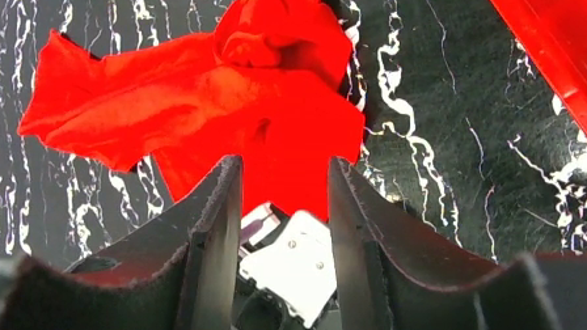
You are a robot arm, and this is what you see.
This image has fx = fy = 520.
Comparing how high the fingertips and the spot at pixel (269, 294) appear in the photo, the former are higher.
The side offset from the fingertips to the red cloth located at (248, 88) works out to 35 mm to the left.
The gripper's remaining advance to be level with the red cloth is 234 mm.
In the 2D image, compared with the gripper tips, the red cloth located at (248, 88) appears higher.
